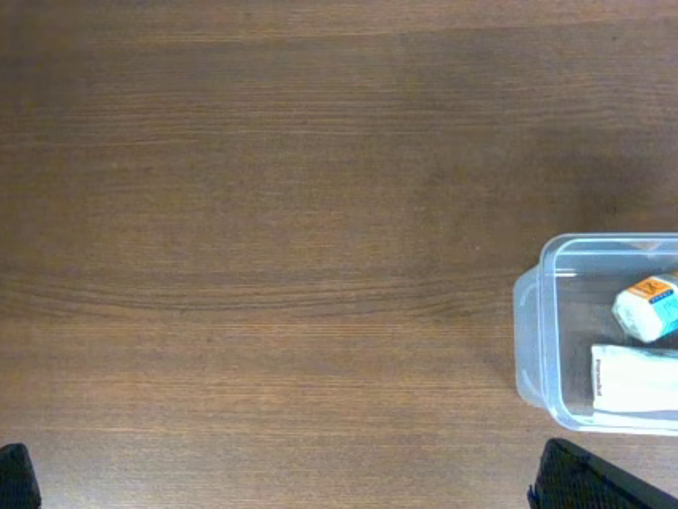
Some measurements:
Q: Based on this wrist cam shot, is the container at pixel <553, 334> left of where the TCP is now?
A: No.
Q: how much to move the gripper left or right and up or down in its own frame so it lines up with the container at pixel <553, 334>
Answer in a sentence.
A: To center the container at pixel <553, 334> on the tool axis, the gripper moves 6.9 in right and 4.3 in down.
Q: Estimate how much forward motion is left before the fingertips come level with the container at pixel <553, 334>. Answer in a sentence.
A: The approach depth from the fingertips to the container at pixel <553, 334> is about 9.0 in.
